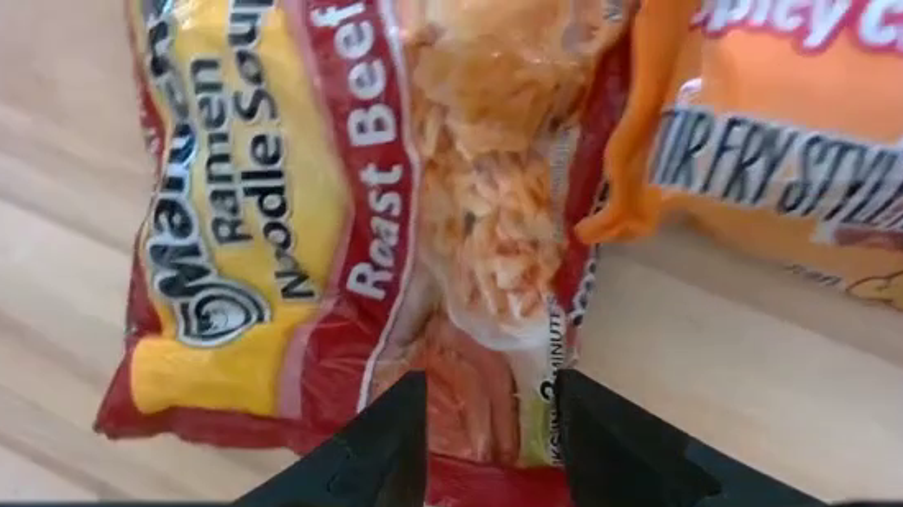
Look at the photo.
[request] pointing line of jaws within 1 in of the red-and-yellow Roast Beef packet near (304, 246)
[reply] no
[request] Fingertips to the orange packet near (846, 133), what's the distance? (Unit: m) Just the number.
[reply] 0.077
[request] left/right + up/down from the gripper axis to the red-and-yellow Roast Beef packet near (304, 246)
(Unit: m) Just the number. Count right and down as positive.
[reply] -0.041, -0.026
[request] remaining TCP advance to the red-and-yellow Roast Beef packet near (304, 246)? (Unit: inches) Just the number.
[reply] 0.6
